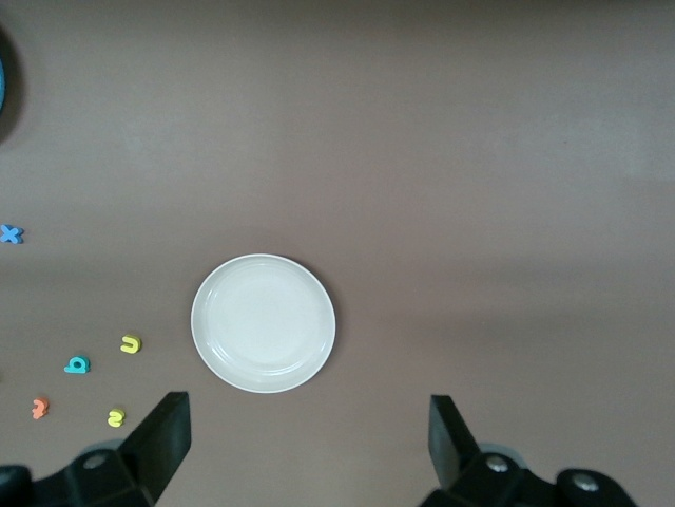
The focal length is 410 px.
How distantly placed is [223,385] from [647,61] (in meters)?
0.72

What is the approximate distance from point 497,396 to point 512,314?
12.6cm

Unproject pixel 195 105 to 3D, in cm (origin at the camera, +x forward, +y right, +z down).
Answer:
(53.6, -19.1, -19.8)

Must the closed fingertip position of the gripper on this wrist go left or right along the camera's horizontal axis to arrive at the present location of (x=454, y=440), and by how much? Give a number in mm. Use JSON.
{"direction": "right", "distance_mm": 43}

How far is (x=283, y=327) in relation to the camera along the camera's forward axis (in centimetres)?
57.8

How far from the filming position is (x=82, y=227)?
1.861 feet

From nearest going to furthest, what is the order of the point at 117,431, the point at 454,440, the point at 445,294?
the point at 454,440, the point at 445,294, the point at 117,431

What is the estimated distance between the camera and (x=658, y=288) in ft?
1.84

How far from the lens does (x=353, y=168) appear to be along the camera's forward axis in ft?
1.79

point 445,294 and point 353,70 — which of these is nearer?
point 353,70

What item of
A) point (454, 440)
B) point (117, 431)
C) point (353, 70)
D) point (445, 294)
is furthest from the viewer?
point (117, 431)

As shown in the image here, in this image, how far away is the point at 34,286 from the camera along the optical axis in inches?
22.96

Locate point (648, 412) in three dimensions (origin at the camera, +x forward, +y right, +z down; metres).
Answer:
(0.590, 0.449, 0.229)

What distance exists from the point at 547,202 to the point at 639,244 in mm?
142

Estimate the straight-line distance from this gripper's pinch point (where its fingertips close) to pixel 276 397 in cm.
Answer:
47.1

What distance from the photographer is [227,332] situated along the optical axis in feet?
1.91

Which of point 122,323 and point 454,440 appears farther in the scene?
point 122,323

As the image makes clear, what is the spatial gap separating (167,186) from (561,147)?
53.1cm

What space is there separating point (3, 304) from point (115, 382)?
19.5cm

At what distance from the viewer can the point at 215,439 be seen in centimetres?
61.7

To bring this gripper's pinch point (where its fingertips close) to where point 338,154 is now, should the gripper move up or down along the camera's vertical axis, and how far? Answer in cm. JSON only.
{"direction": "up", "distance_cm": 19.3}

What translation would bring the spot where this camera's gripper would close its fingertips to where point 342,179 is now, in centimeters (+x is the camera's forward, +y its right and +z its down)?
(38.3, 1.4, -16.2)

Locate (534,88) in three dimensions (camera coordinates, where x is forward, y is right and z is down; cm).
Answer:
(52.3, 25.1, -21.6)

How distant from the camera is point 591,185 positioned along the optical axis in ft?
1.78

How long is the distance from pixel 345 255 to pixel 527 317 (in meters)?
0.27

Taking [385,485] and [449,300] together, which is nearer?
[449,300]

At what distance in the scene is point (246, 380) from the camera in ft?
1.92
